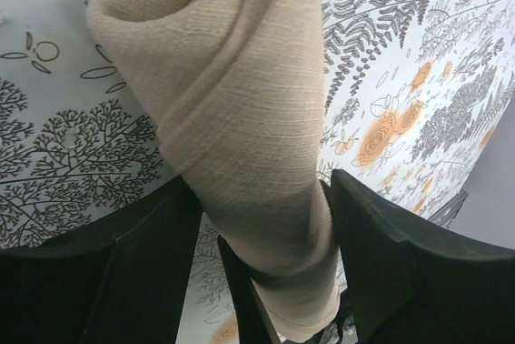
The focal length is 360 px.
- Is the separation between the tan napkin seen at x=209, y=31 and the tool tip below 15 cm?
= yes
